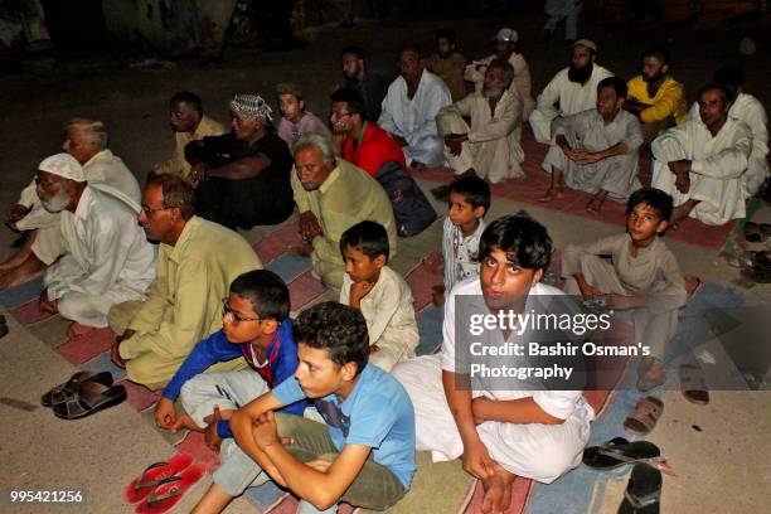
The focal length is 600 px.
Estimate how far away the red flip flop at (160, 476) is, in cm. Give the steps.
Edge pixels: (124, 495), (191, 455)
True size ≈ 38.8 cm
Size in pixels = √((191 − 124)² + (495 − 455)²) = 78 px
Distance from the camera = focal length × true size / size in pixels = 600 × 38.8 / 78 = 298.5 cm
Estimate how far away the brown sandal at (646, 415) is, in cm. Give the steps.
Edge pixels: (655, 397), (633, 433)
True size ≈ 22.8 cm
Size in pixels = √((655 − 633)² + (433 − 397)²) = 42 px
Distance from the camera = focal length × true size / size in pixels = 600 × 22.8 / 42 = 325.7 cm
